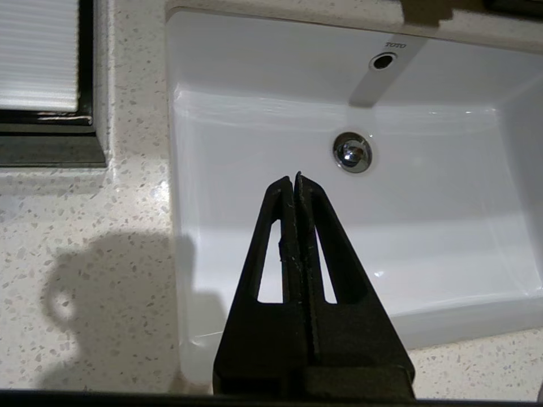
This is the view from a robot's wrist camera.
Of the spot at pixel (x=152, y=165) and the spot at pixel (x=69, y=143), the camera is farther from the spot at pixel (x=152, y=165).
